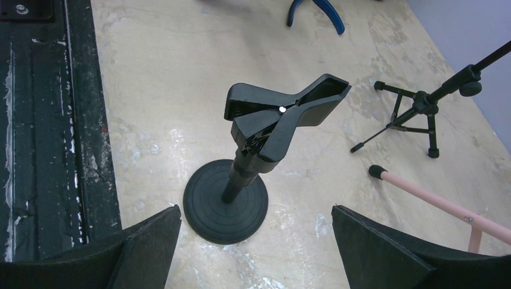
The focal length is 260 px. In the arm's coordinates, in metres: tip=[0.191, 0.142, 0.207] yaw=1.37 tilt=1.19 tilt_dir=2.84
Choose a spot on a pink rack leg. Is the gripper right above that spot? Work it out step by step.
Pink rack leg: at (479, 223)
Spot straight below the gripper: (219, 243)
Gap right in the picture ≈ 0.249 m
Gap up in the picture ≈ 0.010 m
Picture right, in the arm's axes = (cos(yaw), sin(yaw)) = (cos(1.37), sin(1.37)) = (0.199, 0.980)
Picture up, in the arm's axes = (-sin(yaw), cos(yaw)) = (-0.980, 0.199)
Move = gap right × picture right + gap up × picture up = 0.249 × (0.199, 0.980) + 0.010 × (-0.980, 0.199) = (0.040, 0.246) m
Target = tip + move = (0.191, 0.142) + (0.040, 0.246) = (0.231, 0.388) m
Distance to move = √(0.040² + 0.246²) = 0.249 m
Lined up (within 0.02 m)? 0.249 ≥ 0.02, so no
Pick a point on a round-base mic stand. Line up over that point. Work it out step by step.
Round-base mic stand: at (226, 194)
Spot straight below the gripper: (219, 243)
Gap right in the picture ≈ 0.002 m
Gap up in the picture ≈ 0.051 m
Picture right, in the arm's axes = (cos(yaw), sin(yaw)) = (cos(1.37), sin(1.37)) = (0.199, 0.980)
Picture up, in the arm's axes = (-sin(yaw), cos(yaw)) = (-0.980, 0.199)
Move = gap right × picture right + gap up × picture up = 0.002 × (0.199, 0.980) + 0.051 × (-0.980, 0.199) = (-0.050, 0.012) m
Target = tip + move = (0.191, 0.142) + (-0.050, 0.012) = (0.141, 0.154) m
Distance to move = √((-0.050)² + 0.012²) = 0.051 m
Lined up to begin with (within 0.02 m)? 0.051 ≥ 0.02, so no
